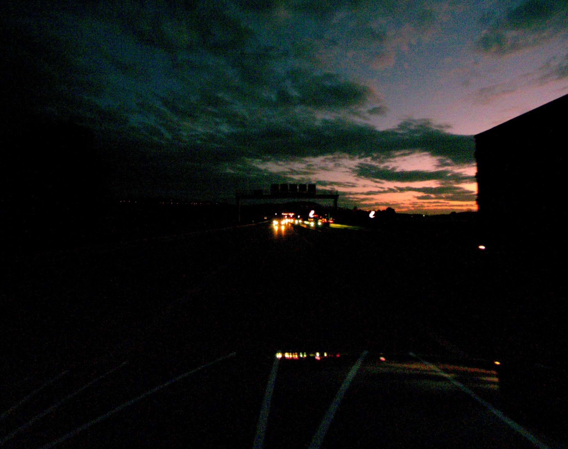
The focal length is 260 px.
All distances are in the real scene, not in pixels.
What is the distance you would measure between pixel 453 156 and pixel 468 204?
71.0 inches

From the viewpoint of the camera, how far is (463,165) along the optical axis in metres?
8.21

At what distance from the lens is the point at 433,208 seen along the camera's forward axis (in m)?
9.89

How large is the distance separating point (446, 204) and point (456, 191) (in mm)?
619

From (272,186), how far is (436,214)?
44683mm

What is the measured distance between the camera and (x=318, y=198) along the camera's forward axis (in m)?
53.0

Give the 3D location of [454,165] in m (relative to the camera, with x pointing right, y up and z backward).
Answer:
(5.74, 1.97, -8.70)

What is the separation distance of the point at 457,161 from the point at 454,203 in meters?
1.37

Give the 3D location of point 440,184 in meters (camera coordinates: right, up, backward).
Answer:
(5.70, 1.45, -9.40)

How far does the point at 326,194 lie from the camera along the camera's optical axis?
52.2m

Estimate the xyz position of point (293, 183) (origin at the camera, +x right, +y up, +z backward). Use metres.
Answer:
(2.06, 8.64, -53.35)

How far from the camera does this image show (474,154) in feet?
25.4

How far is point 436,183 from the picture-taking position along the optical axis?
378 inches

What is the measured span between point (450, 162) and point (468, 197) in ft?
4.82

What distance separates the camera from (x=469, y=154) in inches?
313

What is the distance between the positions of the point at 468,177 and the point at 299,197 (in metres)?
45.2

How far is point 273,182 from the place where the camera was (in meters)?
51.0

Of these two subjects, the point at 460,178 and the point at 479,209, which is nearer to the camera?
the point at 479,209

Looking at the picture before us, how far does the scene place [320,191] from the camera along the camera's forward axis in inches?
2055
